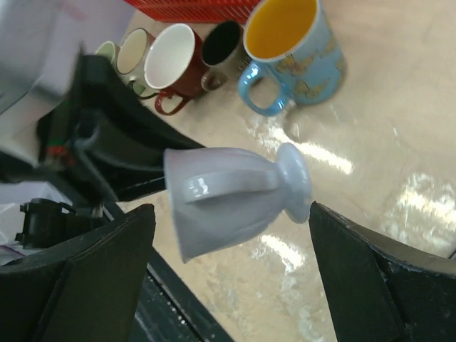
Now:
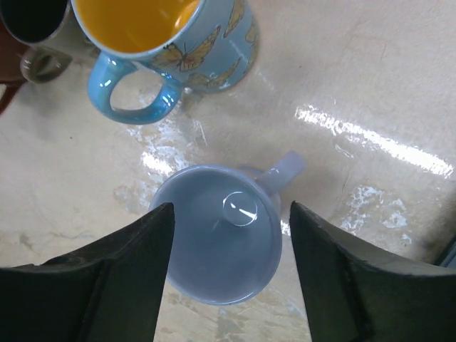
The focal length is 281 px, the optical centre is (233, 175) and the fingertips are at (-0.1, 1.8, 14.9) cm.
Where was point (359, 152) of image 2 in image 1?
[415, 147]
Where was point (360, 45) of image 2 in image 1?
[420, 74]
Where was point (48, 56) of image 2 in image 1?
[214, 76]
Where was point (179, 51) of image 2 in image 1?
[293, 60]
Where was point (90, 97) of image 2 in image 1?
[239, 91]
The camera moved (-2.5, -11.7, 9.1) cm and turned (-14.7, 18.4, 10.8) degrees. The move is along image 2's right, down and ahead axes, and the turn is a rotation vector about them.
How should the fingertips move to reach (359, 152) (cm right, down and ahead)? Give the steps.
Same point in image 1: (415, 147)
Lens distortion: small
With the camera's turn undone = (415, 147) rotated by (14.7, -18.4, -10.8) degrees = (300, 56)
Parallax in y = 56 - 152 = -96 px
Pixels from centre = 56 - 175 = -119 px
Depth = (focal length * move down - pixels from centre * move ahead) / parallax = (281 * (-11.7) - (-119) * 9.1) / (-96) = (-3287.7 - (-1082.9)) / (-96) = -2204.8 / (-96) = 23.0 cm
Right of the camera = (x - centre x) * depth / focal length = (359 - 233) * 23.0 / 281 = 10.3 cm
Down from the camera = (y - centre y) * depth / focal length = (152 - 175) * 23.0 / 281 = -1.9 cm
From the fingertips = (right, down, depth) - fingertips = (10.3, -1.9, 23.0) - (-0.1, 1.8, 14.9) = (10.4, -3.7, 8.1) cm
Between the fingers? no
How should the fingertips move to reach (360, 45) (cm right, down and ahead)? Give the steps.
Same point in image 1: (420, 74)
Lens distortion: small
With the camera's turn undone = (420, 74) rotated by (14.7, -18.4, -10.8) degrees = (299, -22)
Parallax in y = -22 - 45 = -67 px
Pixels from centre = -22 - 175 = -197 px
Depth = (focal length * move down - pixels from centre * move ahead) / parallax = (281 * (-11.7) - (-197) * 9.1) / (-67) = (-3287.7 - (-1792.7)) / (-67) = -1495 / (-67) = 22.3 cm
Right of the camera = (x - centre x) * depth / focal length = (360 - 233) * 22.3 / 281 = 10.1 cm
Down from the camera = (y - centre y) * depth / focal length = (45 - 175) * 22.3 / 281 = -10.3 cm
From the fingertips = (right, down, depth) - fingertips = (10.1, -10.3, 22.3) - (-0.1, 1.8, 14.9) = (10.2, -12.1, 7.4) cm
Between the fingers? no
